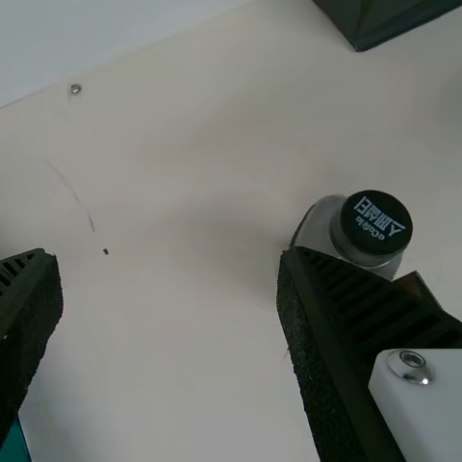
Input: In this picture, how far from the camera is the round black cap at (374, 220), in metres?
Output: 0.20 m
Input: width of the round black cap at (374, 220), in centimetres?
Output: 4 cm
